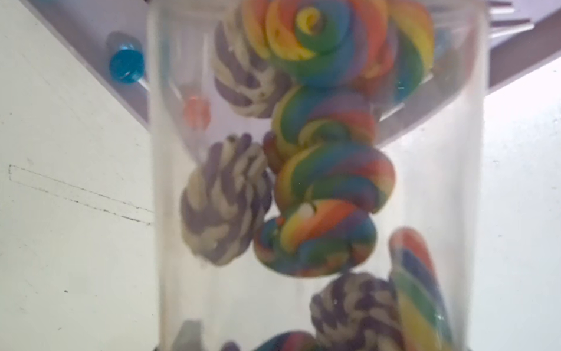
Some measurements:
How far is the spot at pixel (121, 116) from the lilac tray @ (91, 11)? 2.0 inches.
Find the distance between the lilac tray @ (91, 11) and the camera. 6.8 inches.
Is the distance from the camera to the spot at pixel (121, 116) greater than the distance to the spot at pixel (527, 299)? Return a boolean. False
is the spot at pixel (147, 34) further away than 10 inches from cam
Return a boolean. False
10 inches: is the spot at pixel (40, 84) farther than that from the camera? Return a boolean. False
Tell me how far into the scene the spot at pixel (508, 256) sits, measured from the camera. 8.8 inches.
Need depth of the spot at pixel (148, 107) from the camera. 7.6 inches.
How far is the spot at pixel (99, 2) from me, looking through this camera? 6.6 inches.
